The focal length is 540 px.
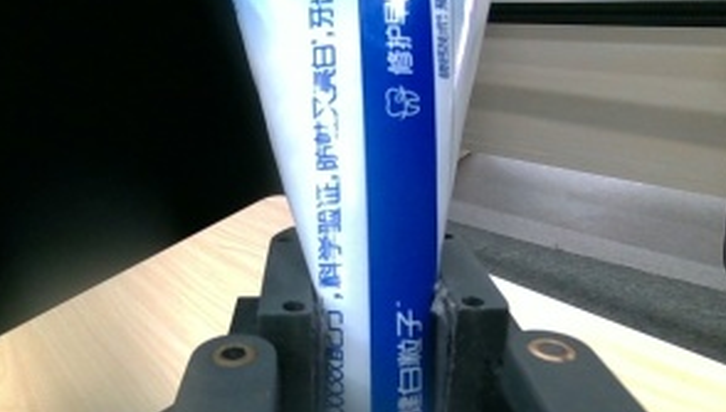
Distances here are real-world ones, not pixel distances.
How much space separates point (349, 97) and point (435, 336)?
3.9 centimetres

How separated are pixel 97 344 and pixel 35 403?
6.9 cm

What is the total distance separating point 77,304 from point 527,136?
1.315 metres

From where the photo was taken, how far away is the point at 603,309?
4.636 ft

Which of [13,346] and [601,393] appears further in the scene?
[13,346]

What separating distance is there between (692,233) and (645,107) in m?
0.472

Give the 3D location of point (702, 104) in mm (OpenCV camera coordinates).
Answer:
(727, -216, 1233)

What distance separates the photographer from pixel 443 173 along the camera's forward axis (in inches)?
3.27

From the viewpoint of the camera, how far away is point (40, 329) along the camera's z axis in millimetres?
470

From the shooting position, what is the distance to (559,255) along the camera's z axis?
1.644 m

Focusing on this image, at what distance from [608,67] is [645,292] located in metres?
0.584

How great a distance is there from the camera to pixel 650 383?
1.138ft

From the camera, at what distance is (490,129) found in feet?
5.333

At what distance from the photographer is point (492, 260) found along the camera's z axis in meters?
1.677

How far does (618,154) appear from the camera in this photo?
1.403m

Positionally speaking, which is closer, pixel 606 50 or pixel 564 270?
pixel 606 50

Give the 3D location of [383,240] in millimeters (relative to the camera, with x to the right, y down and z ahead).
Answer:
(3, 5, 82)

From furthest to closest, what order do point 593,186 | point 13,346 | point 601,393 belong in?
point 593,186, point 13,346, point 601,393

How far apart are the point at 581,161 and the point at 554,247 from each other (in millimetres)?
316

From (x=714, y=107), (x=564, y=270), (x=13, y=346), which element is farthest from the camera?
(x=564, y=270)

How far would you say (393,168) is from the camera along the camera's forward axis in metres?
0.081

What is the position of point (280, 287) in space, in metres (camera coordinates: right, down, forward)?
(-0.013, 0.013, 0.083)

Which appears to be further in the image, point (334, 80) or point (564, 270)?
point (564, 270)
